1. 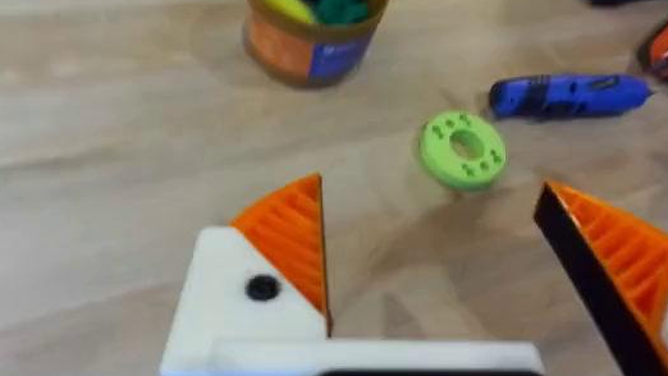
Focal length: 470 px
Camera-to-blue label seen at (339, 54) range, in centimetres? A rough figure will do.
44cm
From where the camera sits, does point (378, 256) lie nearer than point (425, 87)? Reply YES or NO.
YES
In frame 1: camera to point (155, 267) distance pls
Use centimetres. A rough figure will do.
37cm
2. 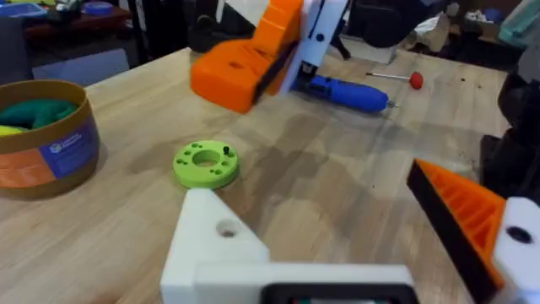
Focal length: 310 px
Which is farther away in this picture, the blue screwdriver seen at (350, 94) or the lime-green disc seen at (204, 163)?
the blue screwdriver
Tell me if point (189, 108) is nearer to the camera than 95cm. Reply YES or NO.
YES
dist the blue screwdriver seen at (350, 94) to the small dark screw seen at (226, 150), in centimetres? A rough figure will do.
28cm
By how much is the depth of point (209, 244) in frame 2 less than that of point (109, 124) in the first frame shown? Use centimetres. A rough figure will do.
29cm
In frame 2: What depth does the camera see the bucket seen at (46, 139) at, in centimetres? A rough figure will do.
33cm
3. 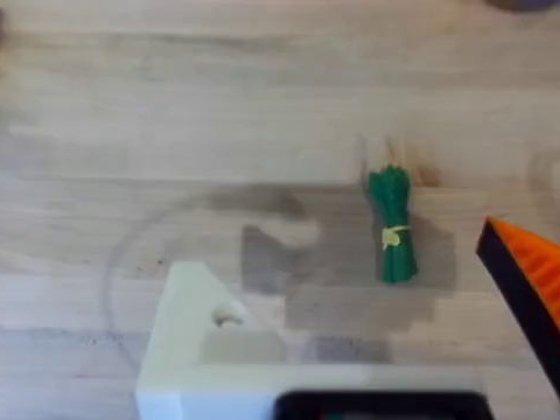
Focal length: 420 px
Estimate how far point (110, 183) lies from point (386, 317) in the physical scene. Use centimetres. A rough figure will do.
28cm
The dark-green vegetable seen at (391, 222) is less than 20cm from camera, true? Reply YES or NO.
NO
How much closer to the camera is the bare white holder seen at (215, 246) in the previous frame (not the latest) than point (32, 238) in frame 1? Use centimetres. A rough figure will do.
23cm
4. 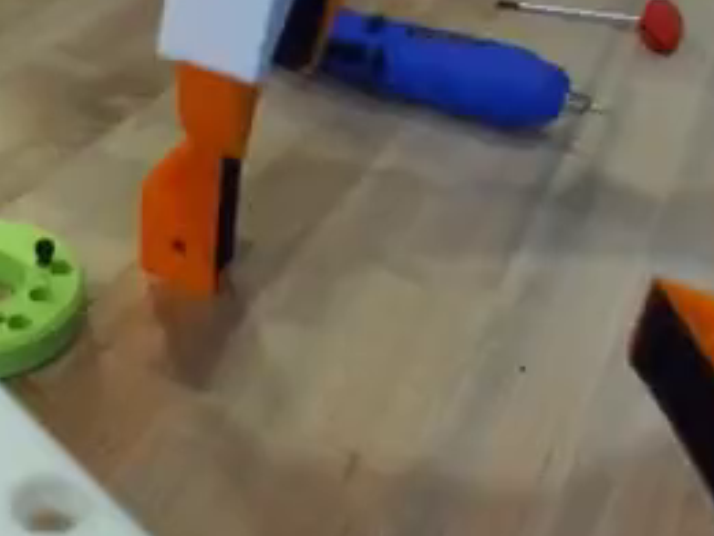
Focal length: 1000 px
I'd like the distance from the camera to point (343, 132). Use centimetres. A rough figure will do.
58cm
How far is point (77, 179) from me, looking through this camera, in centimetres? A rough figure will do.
50cm
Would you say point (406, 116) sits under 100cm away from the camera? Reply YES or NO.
YES
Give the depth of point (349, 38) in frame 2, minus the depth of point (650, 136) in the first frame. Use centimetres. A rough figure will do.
21cm
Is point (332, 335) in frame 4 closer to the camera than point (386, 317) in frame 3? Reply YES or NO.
NO
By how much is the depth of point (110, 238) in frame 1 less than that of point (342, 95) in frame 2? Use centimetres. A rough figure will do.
21cm
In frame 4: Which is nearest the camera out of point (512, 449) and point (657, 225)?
point (512, 449)
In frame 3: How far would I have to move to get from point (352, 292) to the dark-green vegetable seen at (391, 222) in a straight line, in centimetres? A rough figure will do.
7cm
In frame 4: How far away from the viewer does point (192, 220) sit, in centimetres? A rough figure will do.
43cm
